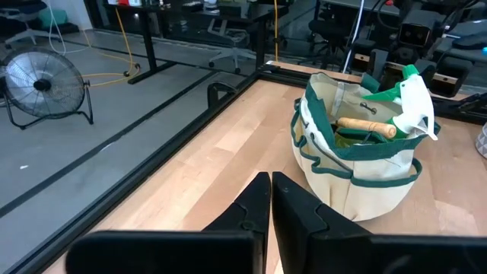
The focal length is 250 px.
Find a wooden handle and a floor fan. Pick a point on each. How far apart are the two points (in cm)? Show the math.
Wooden handle: pixel (365, 125), depth ≈ 31.1 cm
Floor fan: pixel (42, 76), depth ≈ 185.3 cm
Difference in the image plane ≈ 176.3 cm
Depth difference = 185.3 − 31.1 = 154.2 cm
Distance = √(difference in the image plane² + depth difference²) = √(176.3² + 154.2²) = 234.2 cm
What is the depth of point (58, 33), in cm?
375.3
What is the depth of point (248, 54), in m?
3.246
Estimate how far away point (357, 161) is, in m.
0.266
